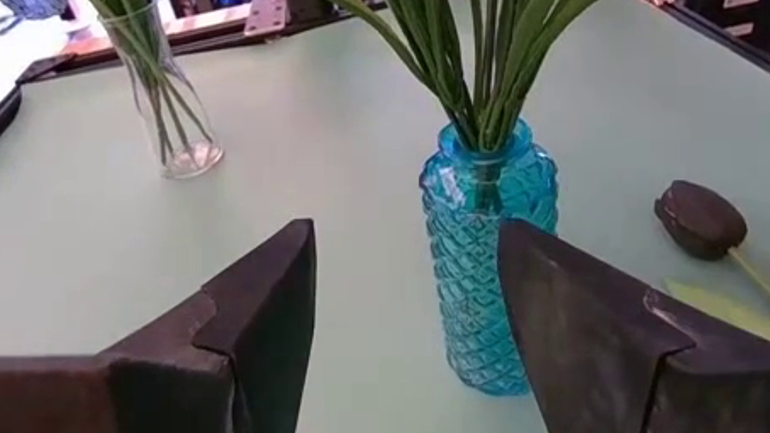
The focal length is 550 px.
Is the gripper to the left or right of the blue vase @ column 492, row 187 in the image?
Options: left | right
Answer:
left
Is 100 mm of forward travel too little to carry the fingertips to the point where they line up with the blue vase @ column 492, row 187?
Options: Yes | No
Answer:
No
